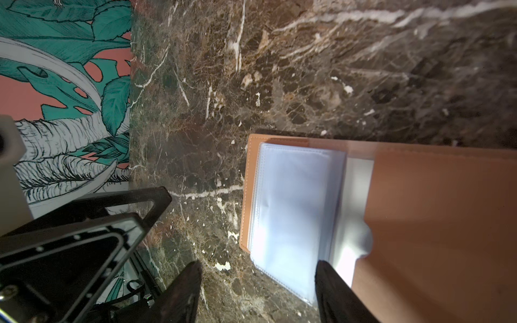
1. With the gripper at the image centre, which of its sides is more likely to bump the pale grey strip at 358,179, left or right?
right
2. If the gripper visits the pale grey strip at 358,179 and then comes home, is the outward part of the trip rightward as seen from the wrist camera?
yes
